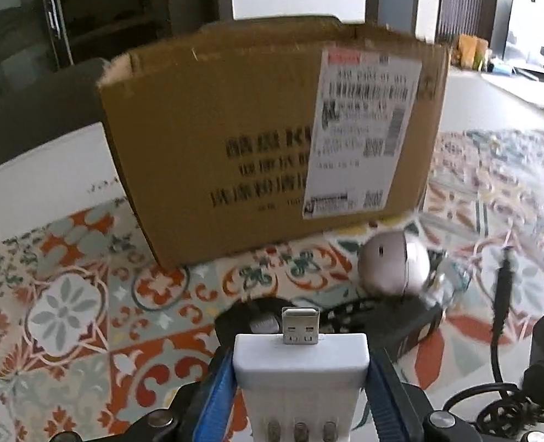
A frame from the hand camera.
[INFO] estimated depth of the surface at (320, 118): 21.0 centimetres
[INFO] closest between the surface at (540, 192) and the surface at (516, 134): The surface at (540, 192)
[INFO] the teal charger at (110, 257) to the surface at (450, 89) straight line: No teal charger visible
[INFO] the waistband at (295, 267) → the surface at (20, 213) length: Not in the image
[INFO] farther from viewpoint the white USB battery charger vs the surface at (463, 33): The surface at (463, 33)
